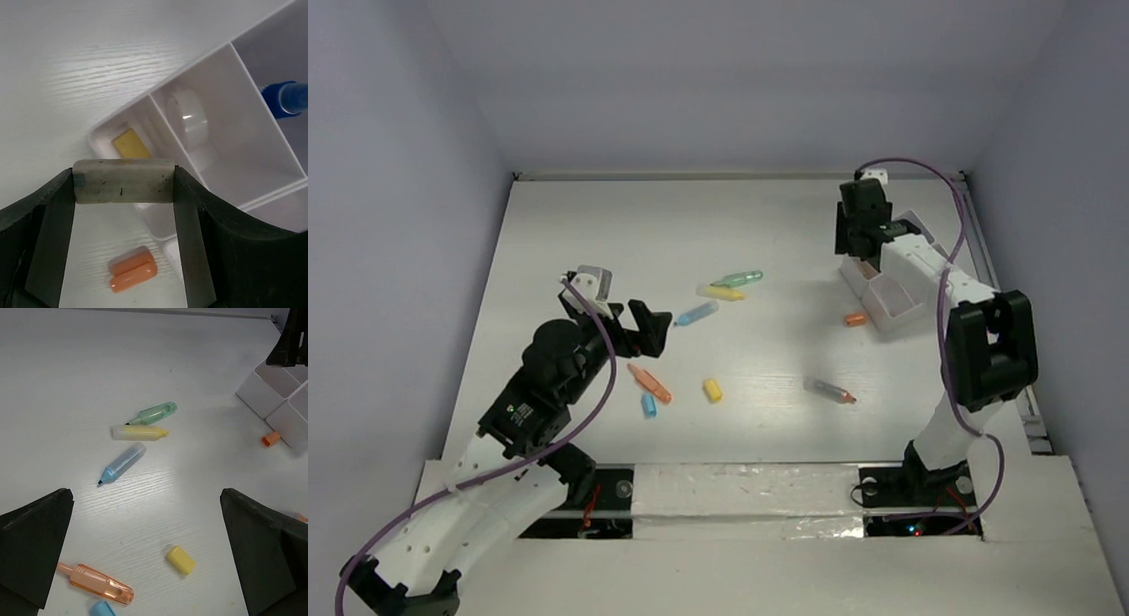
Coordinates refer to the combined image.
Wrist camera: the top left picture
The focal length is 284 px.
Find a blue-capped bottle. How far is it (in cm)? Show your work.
Pixel: (298, 97)
Edges: (296, 82), (302, 112)
Span in pixels = √((302 − 296)² + (112 − 82)²) = 31 px
Actual span ≈ 1.8 cm
Distance from the camera = focal length × actual span ÷ span in pixels = 284 × 1.8 ÷ 31 = 16.5 cm
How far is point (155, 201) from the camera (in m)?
0.149
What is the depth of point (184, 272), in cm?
11.7
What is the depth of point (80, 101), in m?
0.257
